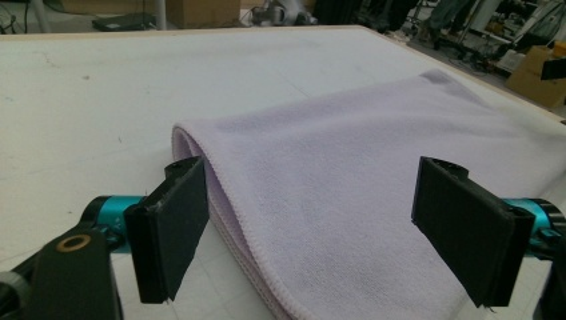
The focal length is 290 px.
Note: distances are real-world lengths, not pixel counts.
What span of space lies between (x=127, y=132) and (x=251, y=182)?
4.07 inches

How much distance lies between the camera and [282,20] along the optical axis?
2.40m

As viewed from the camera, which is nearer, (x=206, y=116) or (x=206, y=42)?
(x=206, y=116)

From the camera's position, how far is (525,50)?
2.81 metres

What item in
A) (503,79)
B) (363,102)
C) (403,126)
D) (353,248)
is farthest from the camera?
(503,79)

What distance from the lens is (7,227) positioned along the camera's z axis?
0.14 m

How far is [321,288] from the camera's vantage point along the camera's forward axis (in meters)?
0.15

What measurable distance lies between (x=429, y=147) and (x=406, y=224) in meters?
0.11

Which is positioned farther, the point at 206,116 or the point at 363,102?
the point at 363,102

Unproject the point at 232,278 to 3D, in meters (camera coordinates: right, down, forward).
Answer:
(-0.025, 0.060, 0.146)

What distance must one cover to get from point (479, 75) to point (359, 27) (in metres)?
2.81

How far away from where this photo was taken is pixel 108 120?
221 millimetres

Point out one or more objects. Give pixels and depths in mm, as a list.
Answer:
- towel (321, 220): 186 mm

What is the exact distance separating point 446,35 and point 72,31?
3466mm

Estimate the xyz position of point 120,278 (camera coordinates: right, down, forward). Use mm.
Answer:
(-72, 53, 128)

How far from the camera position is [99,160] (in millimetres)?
188

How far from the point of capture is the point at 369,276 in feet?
0.53

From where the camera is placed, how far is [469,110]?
0.37 metres
